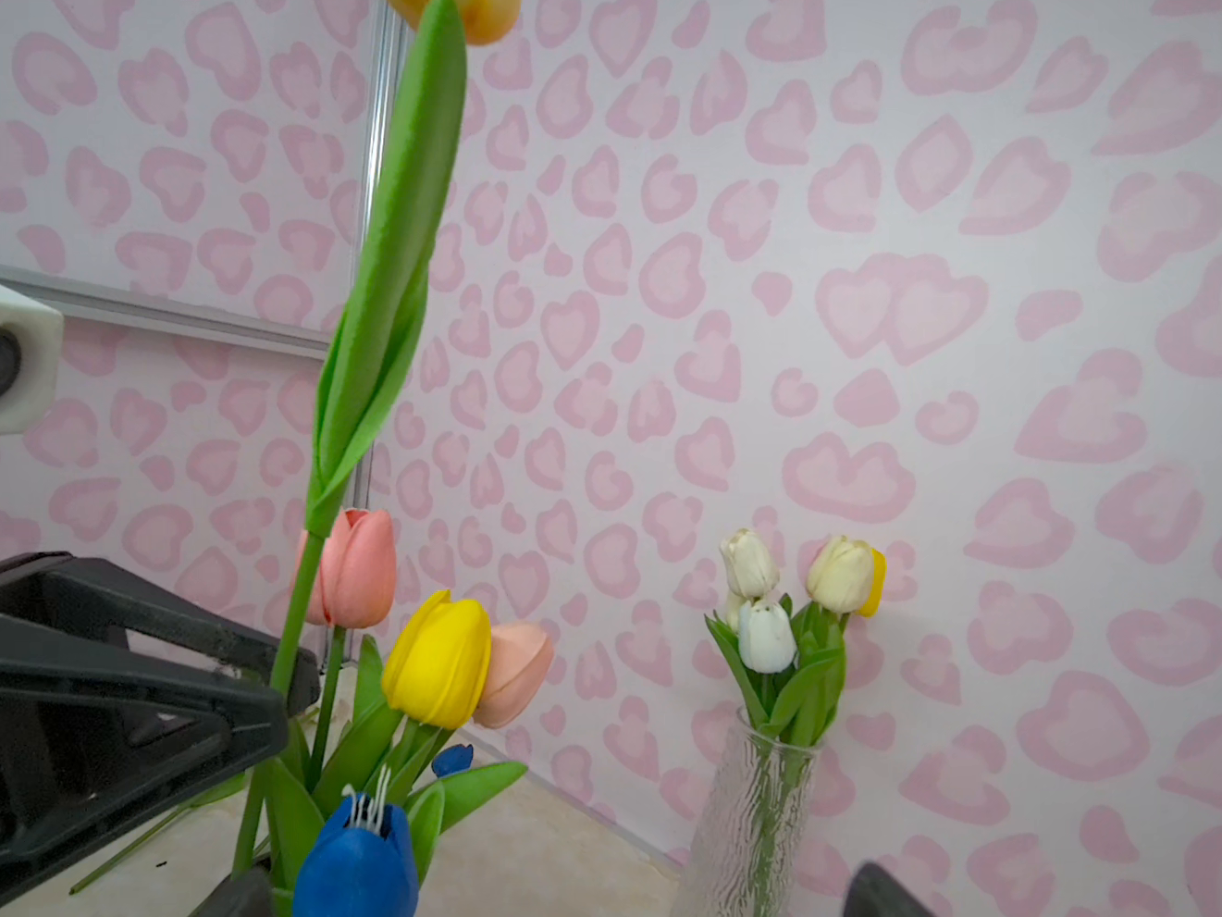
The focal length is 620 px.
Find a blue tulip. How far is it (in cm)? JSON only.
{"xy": [354, 901], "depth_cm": 15.7}
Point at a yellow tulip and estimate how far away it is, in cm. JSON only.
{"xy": [435, 674], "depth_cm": 21.1}
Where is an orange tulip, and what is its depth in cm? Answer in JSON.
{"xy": [521, 658], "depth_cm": 24.6}
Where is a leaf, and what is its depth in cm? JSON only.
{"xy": [484, 782], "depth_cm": 23.1}
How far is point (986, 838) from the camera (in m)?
0.476
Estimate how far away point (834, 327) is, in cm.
51.5
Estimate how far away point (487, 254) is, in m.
0.709
